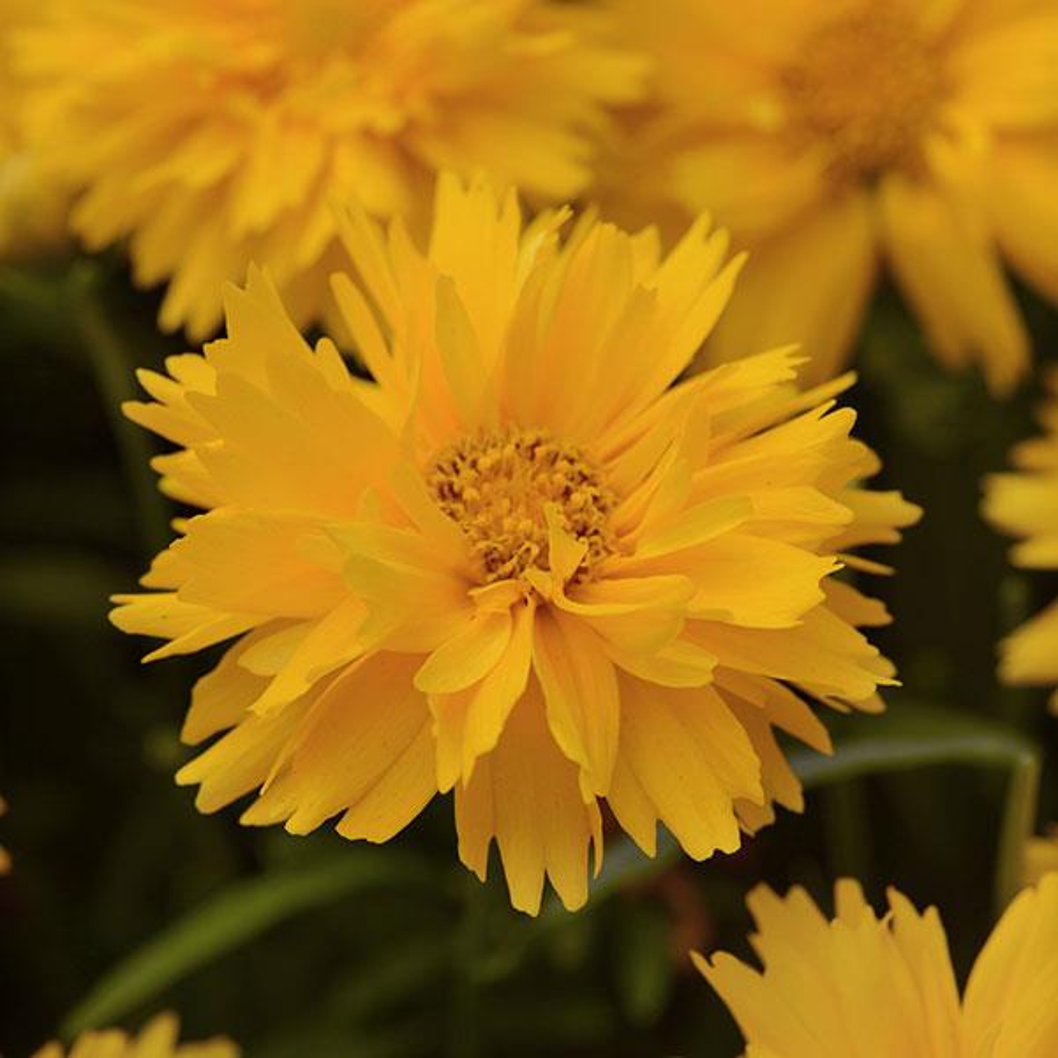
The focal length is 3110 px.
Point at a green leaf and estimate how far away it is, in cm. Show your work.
Position in the image: (235, 926)
Edge pixels: (62, 1028), (418, 859)
Size in pixels = sqrt((418 - 62)^2 + (1028 - 859)^2) = 394 px
Real size: about 3.1 cm
Depth = focal length * real size / size in pixels = 3110 * 3.1 / 394 = 24.5 cm
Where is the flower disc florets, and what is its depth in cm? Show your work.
Position in the image: (522, 499)
Edge pixels: (432, 469), (607, 528)
Size in pixels = sqrt((607 - 432)^2 + (528 - 469)^2) = 185 px
Real size: about 1.2 cm
Depth = focal length * real size / size in pixels = 3110 * 1.2 / 185 = 20.2 cm
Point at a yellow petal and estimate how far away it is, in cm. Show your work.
Position in the image: (528, 813)
Edge pixels: (529, 685), (538, 910)
Size in pixels = sqrt((538 - 529)^2 + (910 - 685)^2) = 225 px
Real size: about 1.4 cm
Depth = focal length * real size / size in pixels = 3110 * 1.4 / 225 = 19.4 cm
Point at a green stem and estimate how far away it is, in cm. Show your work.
Position in the image: (115, 395)
Edge pixels: (80, 265), (161, 547)
Size in pixels = sqrt((161 - 80)^2 + (547 - 265)^2) = 293 px
Real size: about 2.5 cm
Depth = focal length * real size / size in pixels = 3110 * 2.5 / 293 = 26.5 cm
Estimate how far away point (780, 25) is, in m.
0.284
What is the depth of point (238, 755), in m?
0.197
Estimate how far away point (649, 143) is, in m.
0.279
